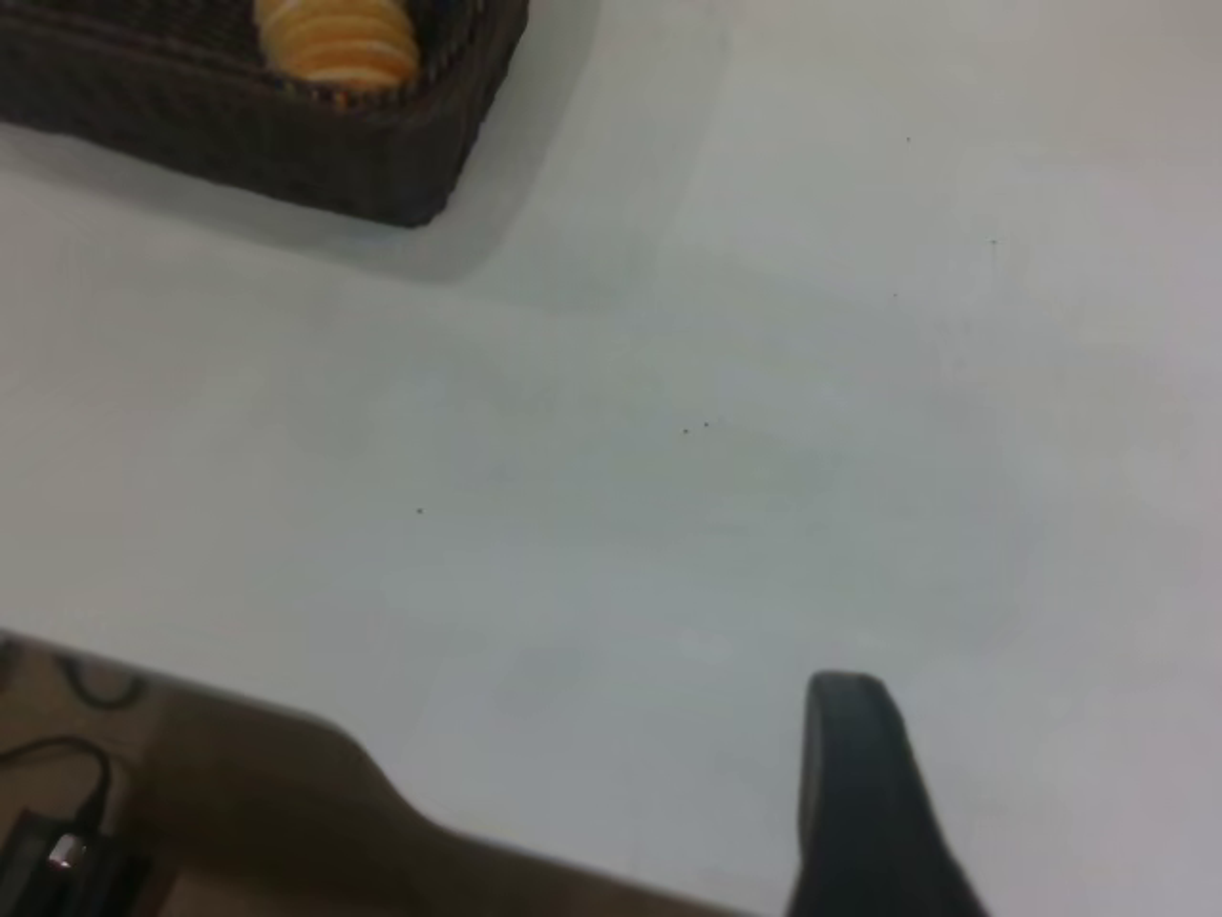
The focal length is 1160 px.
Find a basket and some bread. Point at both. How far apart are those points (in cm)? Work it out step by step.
Basket: pixel (163, 81), depth ≈ 45.1 cm
Bread: pixel (340, 42), depth ≈ 47.6 cm
Difference across the image ≈ 6.7 cm
Depth difference = 47.6 − 45.1 = 2.5 cm
Total distance = √(difference across the image² + depth difference²) = √(6.7² + 2.5²) = 7.2 cm
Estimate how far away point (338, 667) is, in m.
0.431
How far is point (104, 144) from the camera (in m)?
0.530
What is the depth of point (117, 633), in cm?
43.7
